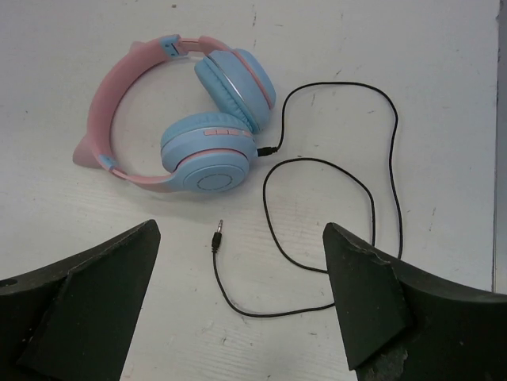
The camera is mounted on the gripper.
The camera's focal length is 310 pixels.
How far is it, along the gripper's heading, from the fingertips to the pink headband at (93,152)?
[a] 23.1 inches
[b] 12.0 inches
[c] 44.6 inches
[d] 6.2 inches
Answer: [d]
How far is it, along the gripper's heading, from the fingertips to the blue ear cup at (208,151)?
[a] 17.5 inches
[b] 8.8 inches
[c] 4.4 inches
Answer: [c]
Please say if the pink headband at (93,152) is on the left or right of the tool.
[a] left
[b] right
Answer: [a]
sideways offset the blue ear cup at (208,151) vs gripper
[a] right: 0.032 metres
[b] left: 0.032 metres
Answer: [b]
